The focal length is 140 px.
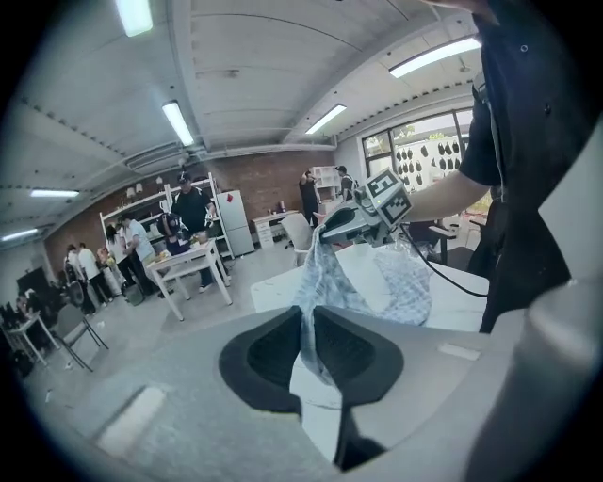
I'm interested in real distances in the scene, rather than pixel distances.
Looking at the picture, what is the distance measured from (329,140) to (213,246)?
4696 mm

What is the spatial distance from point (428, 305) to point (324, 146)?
4.809 m

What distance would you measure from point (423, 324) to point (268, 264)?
2.576 meters

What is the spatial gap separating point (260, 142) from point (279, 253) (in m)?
3.156

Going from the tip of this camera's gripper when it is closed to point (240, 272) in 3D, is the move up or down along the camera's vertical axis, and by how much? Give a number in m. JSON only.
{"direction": "down", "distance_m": 0.622}

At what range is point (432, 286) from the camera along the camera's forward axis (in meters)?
0.377

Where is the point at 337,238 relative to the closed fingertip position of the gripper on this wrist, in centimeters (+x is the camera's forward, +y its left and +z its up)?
(16.0, -5.6, 4.8)

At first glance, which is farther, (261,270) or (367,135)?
(367,135)

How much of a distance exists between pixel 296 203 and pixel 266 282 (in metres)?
3.902

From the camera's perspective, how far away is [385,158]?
3.349 meters

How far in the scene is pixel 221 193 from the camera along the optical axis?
2.839 meters

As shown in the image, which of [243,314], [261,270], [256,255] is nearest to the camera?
[243,314]

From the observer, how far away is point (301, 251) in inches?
54.93

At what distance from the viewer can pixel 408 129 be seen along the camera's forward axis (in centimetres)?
251.0

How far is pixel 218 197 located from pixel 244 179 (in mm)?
1030

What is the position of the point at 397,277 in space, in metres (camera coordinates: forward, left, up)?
(0.480, -0.356, -0.160)

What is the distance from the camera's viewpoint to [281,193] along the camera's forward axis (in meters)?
4.056

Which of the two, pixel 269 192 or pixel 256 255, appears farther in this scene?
pixel 269 192

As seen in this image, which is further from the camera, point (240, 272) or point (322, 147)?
point (322, 147)

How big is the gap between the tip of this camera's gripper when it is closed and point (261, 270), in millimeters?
2501

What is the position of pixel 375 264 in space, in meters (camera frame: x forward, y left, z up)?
(0.599, -0.321, -0.128)

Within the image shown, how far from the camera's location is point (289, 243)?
11.432 feet

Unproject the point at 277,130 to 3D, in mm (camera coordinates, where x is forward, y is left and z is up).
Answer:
(3093, 687, 2681)

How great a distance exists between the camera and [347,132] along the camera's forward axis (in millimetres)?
3706

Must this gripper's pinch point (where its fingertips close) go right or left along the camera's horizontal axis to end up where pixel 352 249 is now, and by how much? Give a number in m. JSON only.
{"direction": "right", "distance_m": 0.273}

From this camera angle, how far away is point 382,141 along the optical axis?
3225mm

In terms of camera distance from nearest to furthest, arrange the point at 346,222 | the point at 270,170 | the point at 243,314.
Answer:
1. the point at 346,222
2. the point at 243,314
3. the point at 270,170
